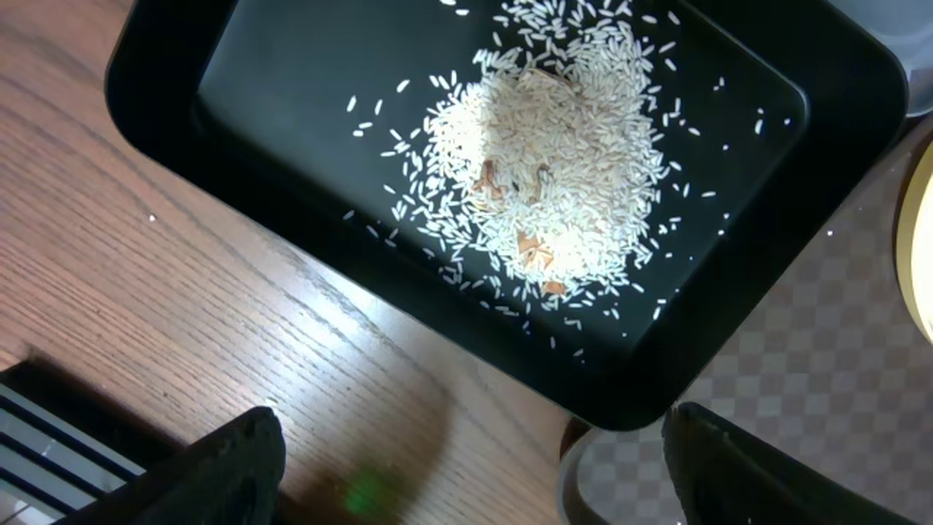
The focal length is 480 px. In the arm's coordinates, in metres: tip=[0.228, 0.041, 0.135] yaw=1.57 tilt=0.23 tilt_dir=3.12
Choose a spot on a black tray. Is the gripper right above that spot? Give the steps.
Black tray: pixel (228, 104)
Where the gripper would land: (467, 267)
Gap right in the picture ≈ -0.113 m
Gap up in the picture ≈ 0.077 m
Picture right, in the arm's axes = (cos(yaw), sin(yaw)) = (cos(1.57), sin(1.57)) = (0.001, 1.000)
Picture up, in the arm's axes = (-sin(yaw), cos(yaw)) = (-1.000, 0.001)
Move = gap right · picture right + gap up · picture up = -0.113 · (0.001, 1.000) + 0.077 · (-1.000, 0.001) = (-0.077, -0.113) m
New position = tip + move = (0.228, 0.041) + (-0.077, -0.113) = (0.151, -0.072) m
Distance to move = √((-0.077)² + (-0.113)²) = 0.137 m
Lined up (within 0.02 m)? 0.137 ≥ 0.02, so no
